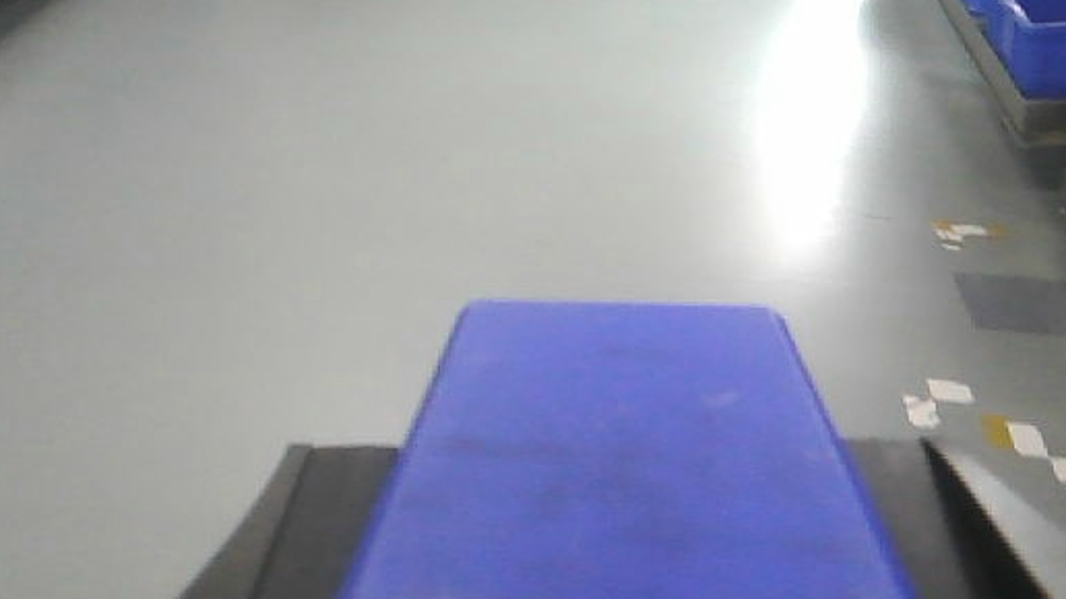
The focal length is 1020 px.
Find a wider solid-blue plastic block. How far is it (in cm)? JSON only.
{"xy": [629, 556], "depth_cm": 7.6}
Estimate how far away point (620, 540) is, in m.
0.077
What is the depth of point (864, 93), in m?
2.598
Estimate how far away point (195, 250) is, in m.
1.850
